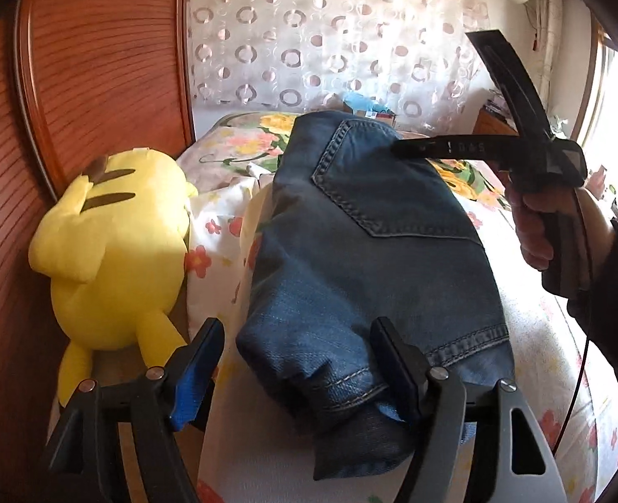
The z-distance from the camera to pixel column 434, row 215 is 16 cm.
The estimated depth of pixel column 335, row 176 from the camera is 18 cm.
The depth of pixel column 328, row 54 is 137 cm.
The vector from pixel column 328, row 54 to pixel column 336, row 266 has a length of 185 cm.
The segment joining pixel column 340, row 351 and pixel column 313, row 102 has a length of 191 cm.
